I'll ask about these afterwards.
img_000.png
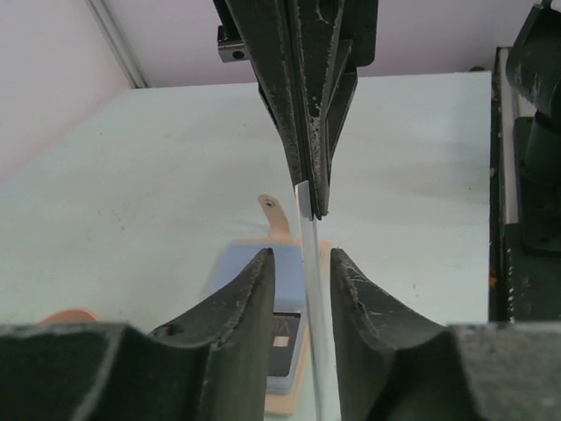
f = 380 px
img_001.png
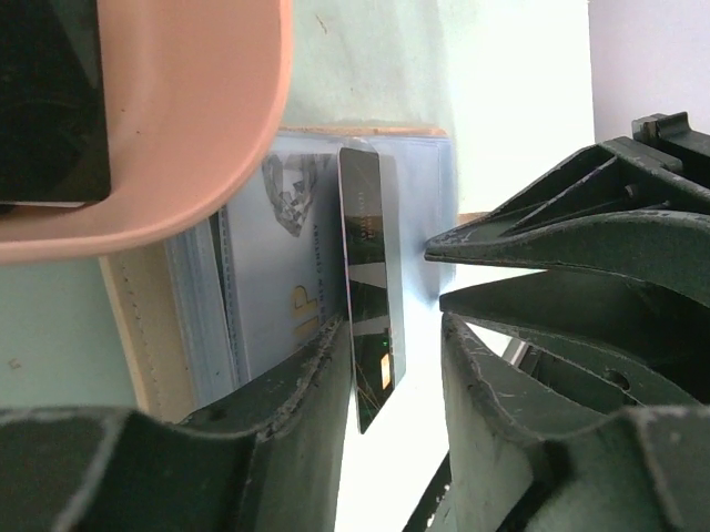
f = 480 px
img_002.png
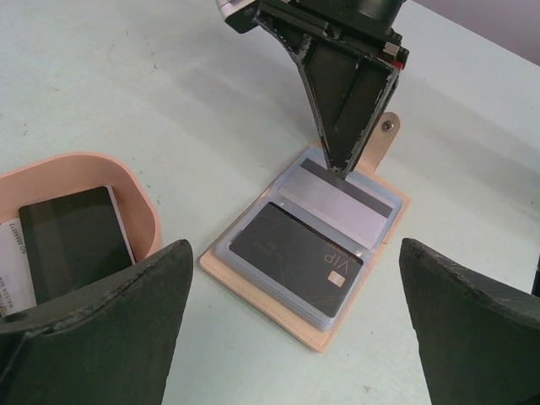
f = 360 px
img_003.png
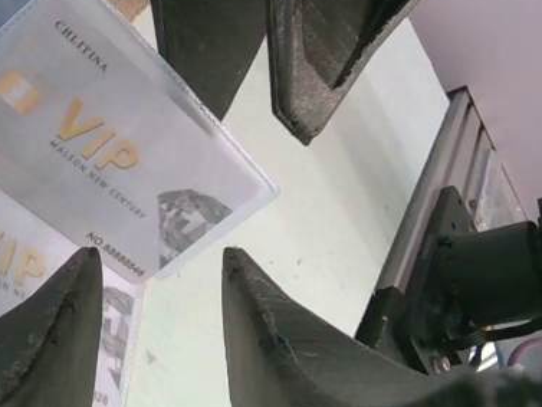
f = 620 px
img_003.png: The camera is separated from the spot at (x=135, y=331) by 206 mm.
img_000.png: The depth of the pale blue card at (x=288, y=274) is 333 mm.
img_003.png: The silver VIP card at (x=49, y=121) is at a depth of 162 mm.
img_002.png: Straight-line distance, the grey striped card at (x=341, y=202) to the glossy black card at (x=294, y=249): 61 mm.
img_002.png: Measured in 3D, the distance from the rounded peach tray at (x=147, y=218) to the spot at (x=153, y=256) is 120 mm.
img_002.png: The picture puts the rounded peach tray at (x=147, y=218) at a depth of 236 mm.
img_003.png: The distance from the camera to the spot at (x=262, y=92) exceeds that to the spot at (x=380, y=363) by 253 mm.
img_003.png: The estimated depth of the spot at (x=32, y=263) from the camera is 177 mm.
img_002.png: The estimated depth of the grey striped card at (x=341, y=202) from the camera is 290 mm.
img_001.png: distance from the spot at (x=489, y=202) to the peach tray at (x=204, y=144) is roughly 211 mm
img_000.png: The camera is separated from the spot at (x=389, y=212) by 368 mm.
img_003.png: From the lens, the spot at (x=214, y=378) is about 238 mm away.
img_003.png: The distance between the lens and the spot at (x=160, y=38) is 175 mm.
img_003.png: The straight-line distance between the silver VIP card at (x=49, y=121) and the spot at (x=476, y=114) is 623 mm.
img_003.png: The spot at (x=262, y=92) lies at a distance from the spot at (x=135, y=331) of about 172 mm.
